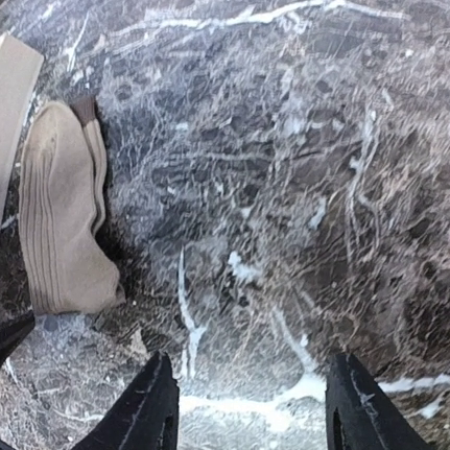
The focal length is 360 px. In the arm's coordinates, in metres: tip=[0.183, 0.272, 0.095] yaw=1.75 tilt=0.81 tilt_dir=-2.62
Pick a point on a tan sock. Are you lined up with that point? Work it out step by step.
Tan sock: at (72, 275)
Going straight down, the gripper lands at: (317, 318)
Offset right in the image ~ -0.145 m
Offset up in the image ~ 0.018 m
Image right, in the arm's axes = (cos(yaw), sin(yaw)) = (cos(1.75), sin(1.75)) = (-0.178, 0.984)
Image up, in the arm's axes = (-sin(yaw), cos(yaw)) = (-0.984, -0.178)
Move = offset right * image right + offset up * image up = -0.145 * (-0.178, 0.984) + 0.018 * (-0.984, -0.178) = (0.008, -0.146) m
Goal = tip + move = (0.183, 0.272) + (0.008, -0.146) = (0.191, 0.126) m
Length of the move = sqrt(0.008**2 + (-0.146)**2) = 0.146 m
Lined up (within 0.02 m)? 0.146 >= 0.02, so no
